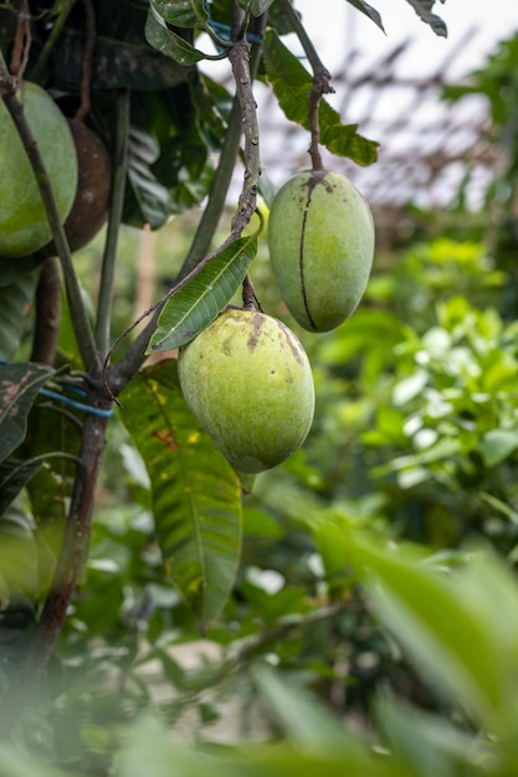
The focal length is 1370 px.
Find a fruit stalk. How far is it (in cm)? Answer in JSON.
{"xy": [249, 132], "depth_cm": 84.7}
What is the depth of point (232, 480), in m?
1.124
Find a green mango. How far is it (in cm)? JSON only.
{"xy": [249, 387], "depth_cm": 83.8}
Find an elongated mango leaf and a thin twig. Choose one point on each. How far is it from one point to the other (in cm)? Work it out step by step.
Elongated mango leaf: pixel (185, 489), depth ≈ 112.5 cm
Thin twig: pixel (113, 224), depth ≈ 107.7 cm
Difference across the image ≈ 22.0 cm
Depth difference = 112.5 - 107.7 = 4.8 cm
Distance = sqrt(difference across the image^2 + depth difference^2) = sqrt(22.0^2 + 4.8^2) = 22.5 cm
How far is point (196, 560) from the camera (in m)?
1.129
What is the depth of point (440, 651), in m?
0.544
